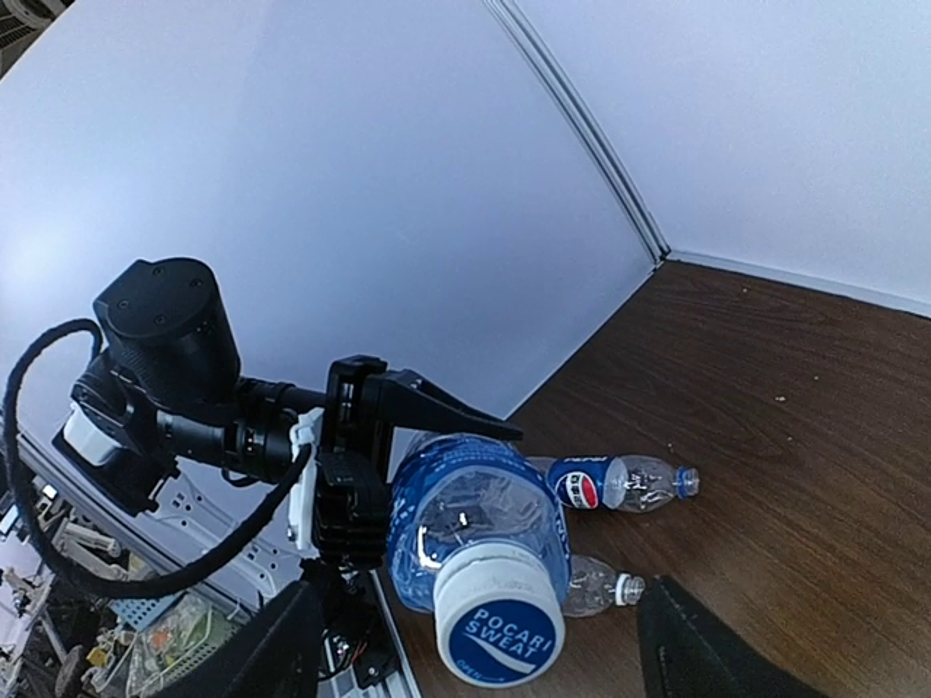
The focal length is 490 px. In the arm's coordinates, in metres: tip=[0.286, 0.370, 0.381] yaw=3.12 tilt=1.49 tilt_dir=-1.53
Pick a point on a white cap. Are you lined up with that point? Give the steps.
White cap: at (499, 617)
Spot straight below the gripper: (503, 625)
Gap right in the image ≈ -0.001 m
Gap up in the image ≈ 0.002 m
Image right, in the arm's axes = (cos(yaw), sin(yaw)) = (cos(3.12), sin(3.12)) = (-1.000, 0.022)
Image up, in the arm's axes = (-sin(yaw), cos(yaw)) = (-0.022, -1.000)
Move = gap right × image right + gap up × image up = -0.001 × (-1.000, 0.022) + 0.002 × (-0.022, -1.000) = (0.001, -0.002) m
Goal = tip + move = (0.286, 0.370) + (0.001, -0.002) = (0.287, 0.368) m
Distance to move = √(0.001² + (-0.002)²) = 0.002 m
Lined up (within 0.02 m)? 0.002 < 0.02, so yes
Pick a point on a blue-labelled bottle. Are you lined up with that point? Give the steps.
Blue-labelled bottle: at (483, 575)
Spot straight below the gripper: (503, 625)
Gap right in the image ≈ -0.001 m
Gap up in the image ≈ 0.012 m
Image right, in the arm's axes = (cos(yaw), sin(yaw)) = (cos(3.12), sin(3.12)) = (-1.000, 0.022)
Image up, in the arm's axes = (-sin(yaw), cos(yaw)) = (-0.022, -1.000)
Move = gap right × image right + gap up × image up = -0.001 × (-1.000, 0.022) + 0.012 × (-0.022, -1.000) = (0.001, -0.012) m
Goal = tip + move = (0.286, 0.370) + (0.001, -0.012) = (0.287, 0.358) m
Distance to move = √(0.001² + (-0.012)²) = 0.012 m
Lined up (within 0.02 m)? 0.012 < 0.02, so yes
